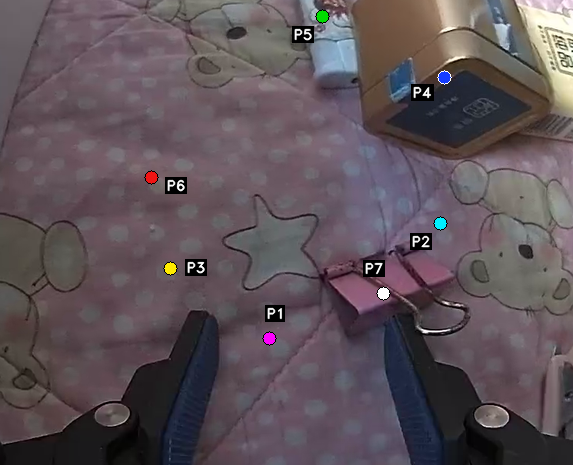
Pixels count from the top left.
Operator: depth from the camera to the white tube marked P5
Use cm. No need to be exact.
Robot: Roughly 16 centimeters.
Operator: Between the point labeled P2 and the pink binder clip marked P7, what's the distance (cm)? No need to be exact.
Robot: Just about 3 centimeters.
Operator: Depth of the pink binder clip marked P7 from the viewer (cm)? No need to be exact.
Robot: Looks like 13 centimeters.
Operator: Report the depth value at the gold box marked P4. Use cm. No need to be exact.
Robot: The depth is 12 centimeters.
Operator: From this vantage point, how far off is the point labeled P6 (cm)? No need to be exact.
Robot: I'd estimate 14 centimeters.
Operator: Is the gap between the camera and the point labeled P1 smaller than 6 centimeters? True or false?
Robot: False
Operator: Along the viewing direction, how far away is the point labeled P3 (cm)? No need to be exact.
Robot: Roughly 13 centimeters from the viewpoint.
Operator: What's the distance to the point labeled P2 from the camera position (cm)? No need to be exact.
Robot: Looks like 15 centimeters.
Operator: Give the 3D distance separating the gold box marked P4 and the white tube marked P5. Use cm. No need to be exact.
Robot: Best guess: 6 centimeters.
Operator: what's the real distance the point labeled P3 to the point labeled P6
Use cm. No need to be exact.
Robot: Just about 3 centimeters.
